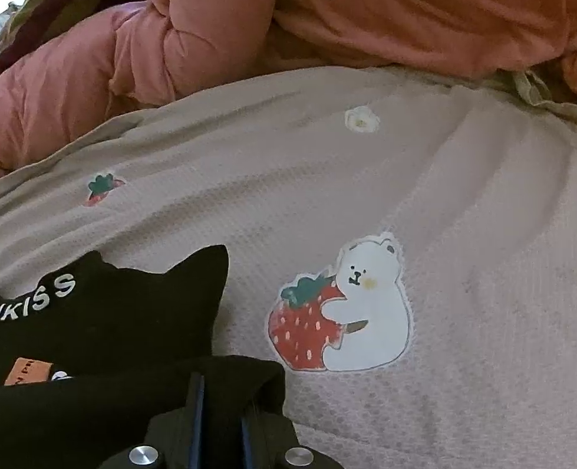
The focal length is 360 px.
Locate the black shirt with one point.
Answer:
(116, 315)

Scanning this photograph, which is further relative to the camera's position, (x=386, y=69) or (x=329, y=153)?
(x=386, y=69)

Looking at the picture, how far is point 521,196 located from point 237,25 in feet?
1.129

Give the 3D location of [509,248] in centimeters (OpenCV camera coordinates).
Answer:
(14.0, 0.2, 19.7)

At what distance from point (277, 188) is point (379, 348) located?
0.158 metres

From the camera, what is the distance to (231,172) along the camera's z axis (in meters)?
0.318

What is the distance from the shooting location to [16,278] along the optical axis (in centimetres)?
27.2

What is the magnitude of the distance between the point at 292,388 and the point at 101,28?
1.678 ft

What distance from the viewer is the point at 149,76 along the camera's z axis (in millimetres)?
396

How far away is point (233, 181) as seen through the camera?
30.0cm

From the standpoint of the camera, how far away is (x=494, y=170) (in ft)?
0.837

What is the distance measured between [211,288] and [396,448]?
12.0cm

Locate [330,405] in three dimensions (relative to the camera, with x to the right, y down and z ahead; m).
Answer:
(0.022, 0.077, 0.152)

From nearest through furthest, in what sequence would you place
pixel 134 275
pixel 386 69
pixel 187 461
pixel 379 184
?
pixel 187 461, pixel 134 275, pixel 379 184, pixel 386 69

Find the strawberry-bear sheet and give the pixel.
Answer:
(488, 321)

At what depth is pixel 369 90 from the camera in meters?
0.379

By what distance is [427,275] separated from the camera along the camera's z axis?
19.7 cm

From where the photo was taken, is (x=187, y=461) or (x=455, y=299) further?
(x=455, y=299)

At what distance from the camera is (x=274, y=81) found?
0.409m
